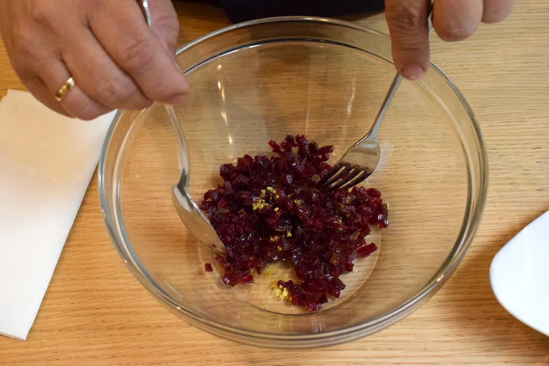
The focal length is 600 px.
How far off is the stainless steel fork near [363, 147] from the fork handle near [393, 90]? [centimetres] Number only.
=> 4.5
